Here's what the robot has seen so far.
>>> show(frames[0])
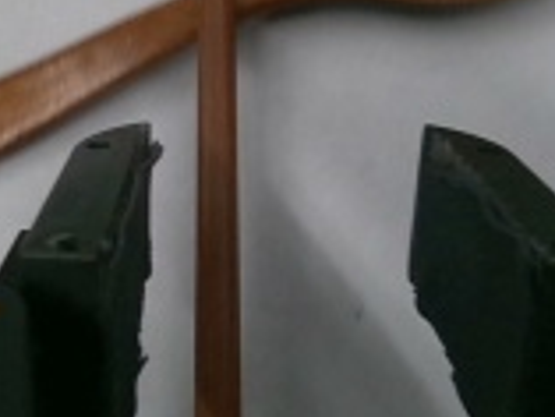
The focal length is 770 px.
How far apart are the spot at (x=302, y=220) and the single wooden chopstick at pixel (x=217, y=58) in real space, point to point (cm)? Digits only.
3.3
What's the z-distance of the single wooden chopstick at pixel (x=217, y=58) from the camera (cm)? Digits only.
11.5
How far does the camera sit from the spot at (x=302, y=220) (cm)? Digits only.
13.2
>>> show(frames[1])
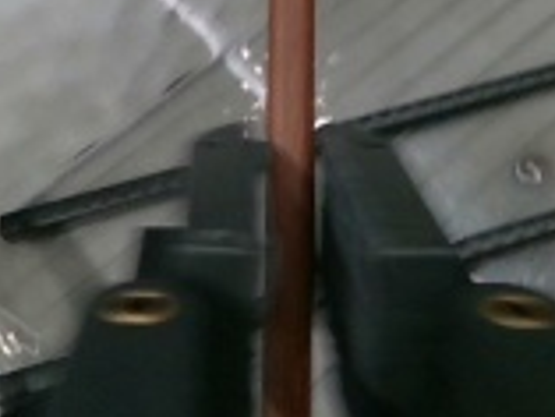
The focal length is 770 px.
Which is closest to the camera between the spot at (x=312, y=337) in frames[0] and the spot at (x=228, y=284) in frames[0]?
spot at (x=228, y=284) in frames[0]
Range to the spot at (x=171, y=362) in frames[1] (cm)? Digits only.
6.2
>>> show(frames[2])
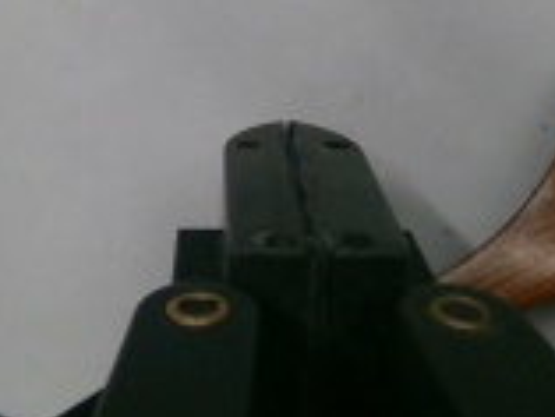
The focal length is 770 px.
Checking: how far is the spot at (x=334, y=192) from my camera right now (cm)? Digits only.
8.3
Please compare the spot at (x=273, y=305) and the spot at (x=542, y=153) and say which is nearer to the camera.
spot at (x=273, y=305)
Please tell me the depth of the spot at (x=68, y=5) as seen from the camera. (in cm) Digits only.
13.1
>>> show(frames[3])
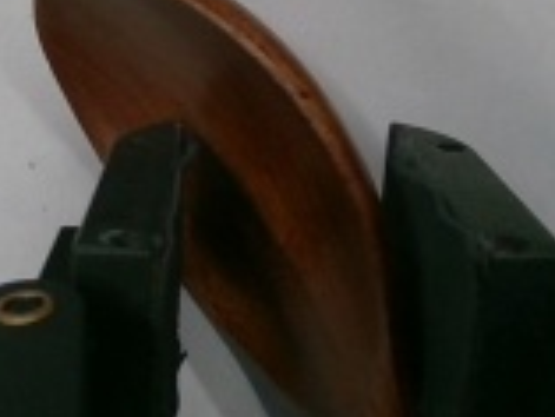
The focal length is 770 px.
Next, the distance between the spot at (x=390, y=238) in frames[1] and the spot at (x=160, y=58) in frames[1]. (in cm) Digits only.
12.4
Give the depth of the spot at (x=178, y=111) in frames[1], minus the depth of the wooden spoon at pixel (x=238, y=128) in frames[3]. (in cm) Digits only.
10.9
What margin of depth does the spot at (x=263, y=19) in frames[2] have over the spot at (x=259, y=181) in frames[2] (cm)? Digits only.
4.2
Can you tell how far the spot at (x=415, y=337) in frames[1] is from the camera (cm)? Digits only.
7.5
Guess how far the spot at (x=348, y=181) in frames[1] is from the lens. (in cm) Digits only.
8.6
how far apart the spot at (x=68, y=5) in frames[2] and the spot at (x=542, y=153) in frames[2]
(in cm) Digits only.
8.2
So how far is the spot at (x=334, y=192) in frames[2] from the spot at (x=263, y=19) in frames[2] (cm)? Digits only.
5.4
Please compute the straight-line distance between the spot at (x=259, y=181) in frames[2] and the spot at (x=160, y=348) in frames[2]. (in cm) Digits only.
2.7
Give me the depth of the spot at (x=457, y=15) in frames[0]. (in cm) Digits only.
14.2
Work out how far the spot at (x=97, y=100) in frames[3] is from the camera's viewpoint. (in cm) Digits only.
10.2
